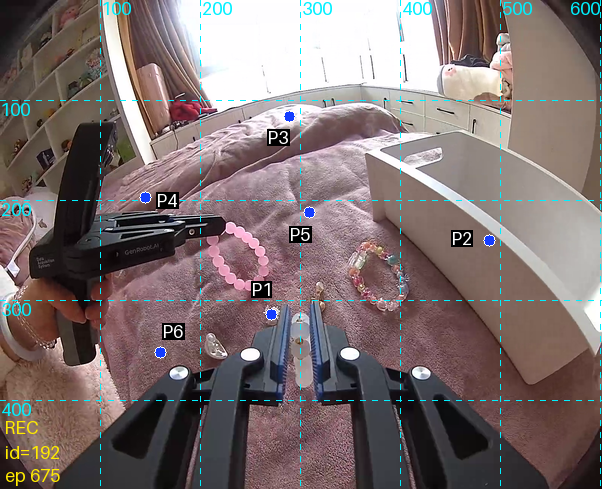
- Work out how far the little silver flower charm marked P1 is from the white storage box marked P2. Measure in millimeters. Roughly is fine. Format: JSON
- {"estimate_mm": 201}
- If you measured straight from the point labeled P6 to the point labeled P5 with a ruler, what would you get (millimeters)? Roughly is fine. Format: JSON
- {"estimate_mm": 270}
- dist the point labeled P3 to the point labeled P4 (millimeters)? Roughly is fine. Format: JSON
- {"estimate_mm": 653}
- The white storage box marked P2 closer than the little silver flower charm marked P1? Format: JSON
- {"estimate": true}
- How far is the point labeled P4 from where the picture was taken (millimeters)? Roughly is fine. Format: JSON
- {"estimate_mm": 454}
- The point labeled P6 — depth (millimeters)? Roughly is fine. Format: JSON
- {"estimate_mm": 199}
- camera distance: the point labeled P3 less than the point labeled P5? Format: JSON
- {"estimate": false}
